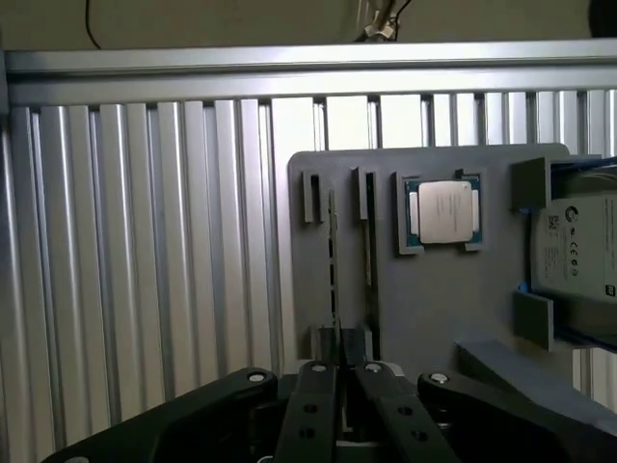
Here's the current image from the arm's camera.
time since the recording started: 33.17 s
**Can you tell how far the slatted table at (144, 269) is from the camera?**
~269 millimetres

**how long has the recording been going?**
33.17 s

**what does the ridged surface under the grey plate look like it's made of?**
it looks like it's made of metal, probably aluminium.

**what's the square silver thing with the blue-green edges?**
it's a computer processor chip.

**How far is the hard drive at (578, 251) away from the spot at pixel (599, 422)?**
~107 millimetres

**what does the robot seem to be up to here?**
it seems to be handling computer parts at a grey fixture, maybe gripping a thin upright part in a slot.

